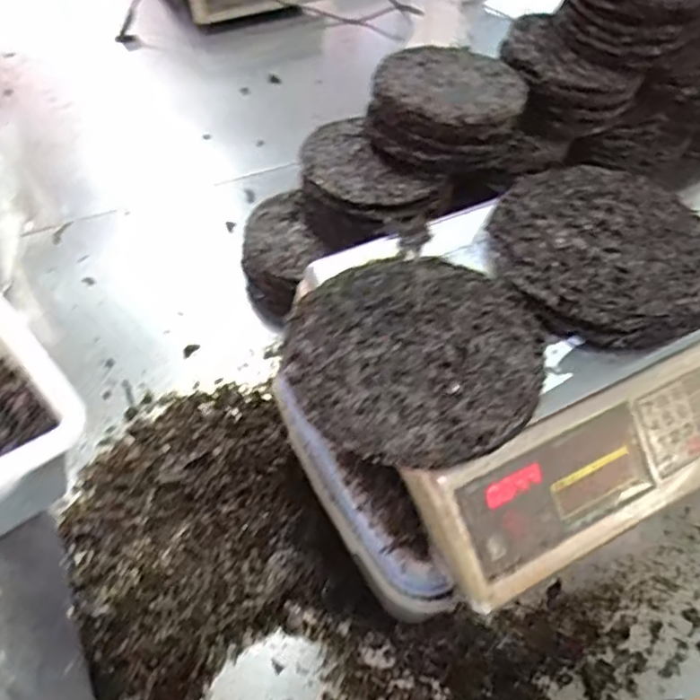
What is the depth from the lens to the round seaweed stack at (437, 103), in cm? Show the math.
Edges: (366, 110), (523, 110)
Physical span across the line of sight ≈ 22.0 cm
Apparent span = 523 - 366 = 157 px
Focal length ≈ 640 px
Distance from the camera = focal length · physical span / apparent span = 640 · 22.0 / 157 = 89.7 cm
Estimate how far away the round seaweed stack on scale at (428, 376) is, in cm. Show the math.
Edges: (280, 362), (544, 362)
Physical span across the line of sight ≈ 21.4 cm
Apparent span = 544 - 280 = 264 px
Distance from the camera = focal length · physical span / apparent span = 640 · 21.4 / 264 = 51.9 cm
